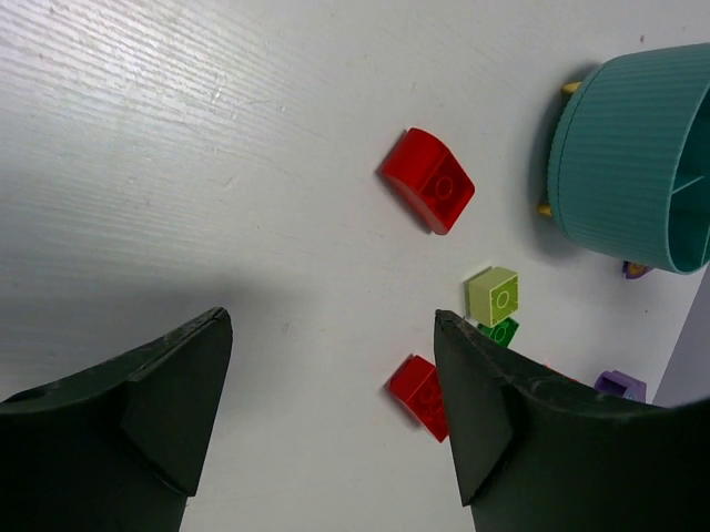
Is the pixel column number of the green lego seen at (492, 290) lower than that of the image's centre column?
no
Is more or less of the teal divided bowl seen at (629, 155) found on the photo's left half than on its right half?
less
